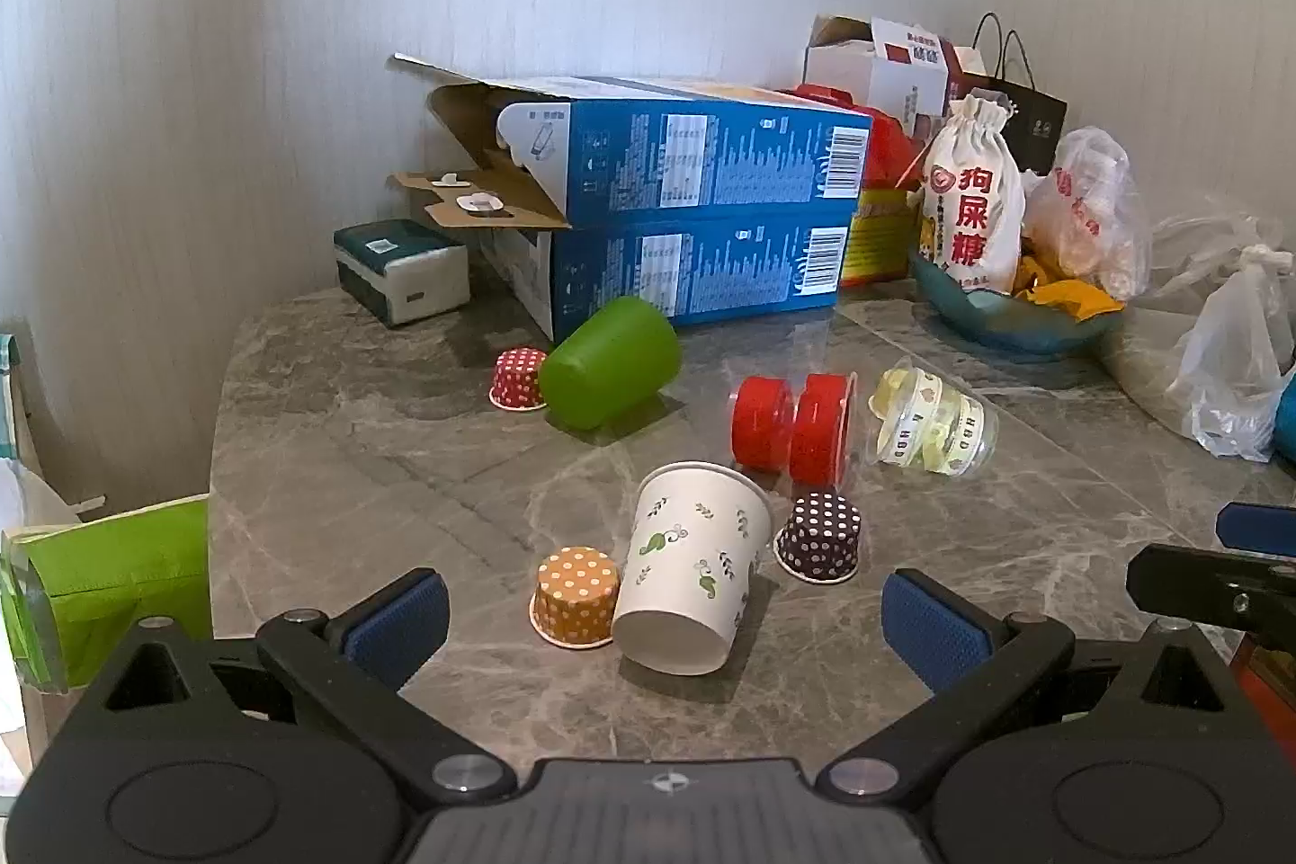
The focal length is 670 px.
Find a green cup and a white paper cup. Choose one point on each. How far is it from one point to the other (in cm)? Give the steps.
Green cup: at (621, 357), depth ≈ 43.3 cm
White paper cup: at (701, 520), depth ≈ 28.8 cm
Difference across the image ≈ 9.5 cm
Depth difference = 43.3 - 28.8 = 14.5 cm
Straight-line distance = sqrt(difference across the image^2 + depth difference^2) = sqrt(9.5^2 + 14.5^2) = 17.3 cm
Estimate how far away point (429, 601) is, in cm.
12.3
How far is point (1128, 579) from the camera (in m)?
0.145
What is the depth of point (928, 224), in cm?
59.5
